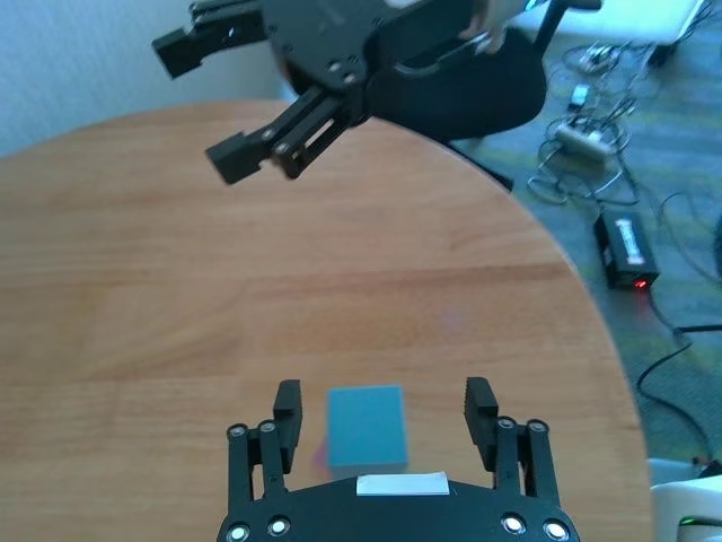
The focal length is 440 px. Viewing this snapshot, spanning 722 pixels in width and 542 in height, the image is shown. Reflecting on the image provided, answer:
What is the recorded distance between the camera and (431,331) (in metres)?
0.293

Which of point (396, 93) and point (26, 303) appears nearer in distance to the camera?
point (26, 303)

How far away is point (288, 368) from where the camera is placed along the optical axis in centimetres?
28.1

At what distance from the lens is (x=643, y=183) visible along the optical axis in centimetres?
144.3

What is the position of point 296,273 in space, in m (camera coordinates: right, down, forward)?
(-0.044, -0.001, 0.326)

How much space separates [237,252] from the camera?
33.9 cm

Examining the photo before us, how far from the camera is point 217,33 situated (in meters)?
0.221

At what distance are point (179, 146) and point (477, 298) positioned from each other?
1.013ft

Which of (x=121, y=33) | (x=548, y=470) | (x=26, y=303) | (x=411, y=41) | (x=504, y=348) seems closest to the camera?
(x=548, y=470)

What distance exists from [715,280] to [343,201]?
1311 millimetres

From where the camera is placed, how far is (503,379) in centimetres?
27.2

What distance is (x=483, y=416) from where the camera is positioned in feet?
0.501

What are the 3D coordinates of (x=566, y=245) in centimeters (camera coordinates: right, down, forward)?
(62.0, -8.8, 129.5)

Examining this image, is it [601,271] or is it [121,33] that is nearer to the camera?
[121,33]

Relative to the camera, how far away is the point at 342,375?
0.910 feet

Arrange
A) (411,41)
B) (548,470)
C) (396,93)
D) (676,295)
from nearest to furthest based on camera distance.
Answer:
1. (548,470)
2. (411,41)
3. (396,93)
4. (676,295)

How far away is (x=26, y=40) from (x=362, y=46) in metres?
0.488

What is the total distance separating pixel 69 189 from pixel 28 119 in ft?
0.605

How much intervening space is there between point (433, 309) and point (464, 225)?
0.276 ft

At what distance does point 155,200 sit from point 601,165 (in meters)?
1.539

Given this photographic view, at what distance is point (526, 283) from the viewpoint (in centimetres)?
31.3

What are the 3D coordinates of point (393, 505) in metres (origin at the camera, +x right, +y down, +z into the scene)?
(0.009, 0.057, 0.109)

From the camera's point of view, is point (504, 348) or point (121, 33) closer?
point (504, 348)
